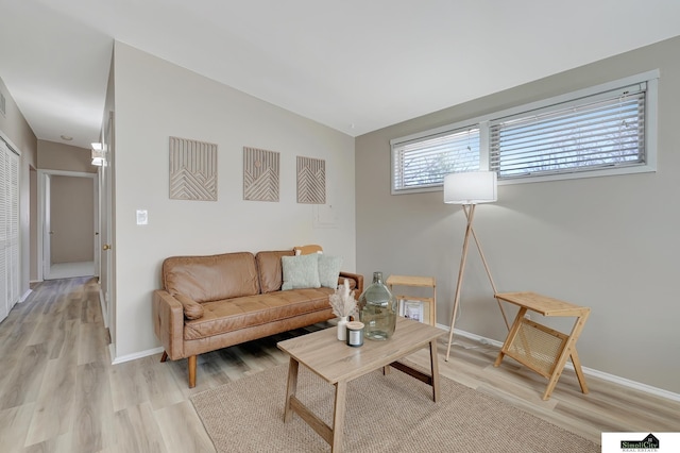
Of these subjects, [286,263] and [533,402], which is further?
[286,263]

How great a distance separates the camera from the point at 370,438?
1.71 metres

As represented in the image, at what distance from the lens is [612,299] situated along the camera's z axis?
2.34 m

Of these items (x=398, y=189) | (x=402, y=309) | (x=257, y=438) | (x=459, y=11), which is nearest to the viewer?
(x=257, y=438)

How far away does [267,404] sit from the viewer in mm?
2020

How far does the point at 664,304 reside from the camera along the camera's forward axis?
7.00ft

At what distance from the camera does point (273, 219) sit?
371 cm

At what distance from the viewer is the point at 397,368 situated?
86.6 inches

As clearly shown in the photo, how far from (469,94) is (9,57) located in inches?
178

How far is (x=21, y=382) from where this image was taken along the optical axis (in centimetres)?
227

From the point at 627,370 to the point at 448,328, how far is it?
1455 millimetres

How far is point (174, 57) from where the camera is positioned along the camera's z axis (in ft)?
9.51

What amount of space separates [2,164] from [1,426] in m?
3.19

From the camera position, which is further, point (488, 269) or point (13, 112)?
point (13, 112)

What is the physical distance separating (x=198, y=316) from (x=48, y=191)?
22.7ft

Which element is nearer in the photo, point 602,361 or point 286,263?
point 602,361

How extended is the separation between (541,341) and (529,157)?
62.3 inches

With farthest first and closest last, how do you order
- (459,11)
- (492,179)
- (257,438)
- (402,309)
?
(402,309), (492,179), (459,11), (257,438)

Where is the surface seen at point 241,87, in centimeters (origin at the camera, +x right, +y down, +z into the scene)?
(-109, -153, 336)

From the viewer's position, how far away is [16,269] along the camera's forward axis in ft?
13.9

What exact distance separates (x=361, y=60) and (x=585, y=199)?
2.19 meters

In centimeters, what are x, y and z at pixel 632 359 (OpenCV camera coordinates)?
(217, 99, 225)

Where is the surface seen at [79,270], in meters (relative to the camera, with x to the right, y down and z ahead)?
(-5.97, 1.01, 6.96)
